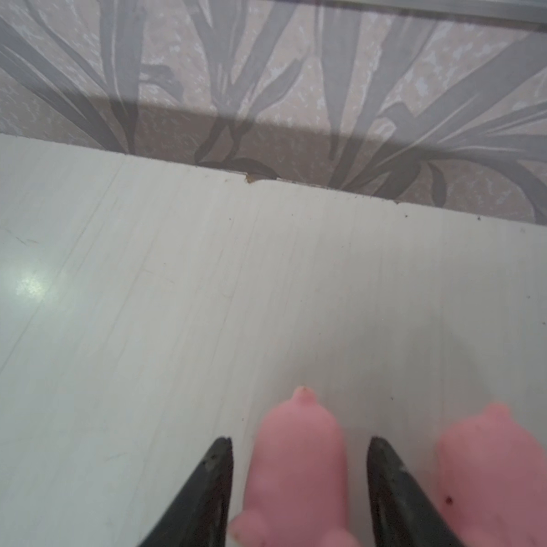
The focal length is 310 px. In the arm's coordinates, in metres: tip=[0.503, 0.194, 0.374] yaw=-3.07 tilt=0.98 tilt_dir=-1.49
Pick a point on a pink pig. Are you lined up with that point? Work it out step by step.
Pink pig: pixel (298, 464)
Going straight down, the gripper lands at: (292, 452)
Gap right in the image ≈ 0.002 m
Gap up in the image ≈ -0.003 m
Image right, in the arm's axes = (cos(yaw), sin(yaw)) = (cos(-3.07), sin(-3.07)) = (-0.997, -0.072)
Image up, in the arm's axes = (-sin(yaw), cos(yaw)) = (0.072, -0.997)
Move = gap right × image right + gap up × image up = 0.002 × (-0.997, -0.072) + (-0.003) × (0.072, -0.997) = (-0.002, 0.003) m
New position = tip + move = (0.503, 0.194) + (-0.002, 0.003) = (0.501, 0.197) m
Distance to move = √((-0.002)² + 0.003²) = 0.004 m
Lined up (within 0.02 m)? 0.004 < 0.02, so yes
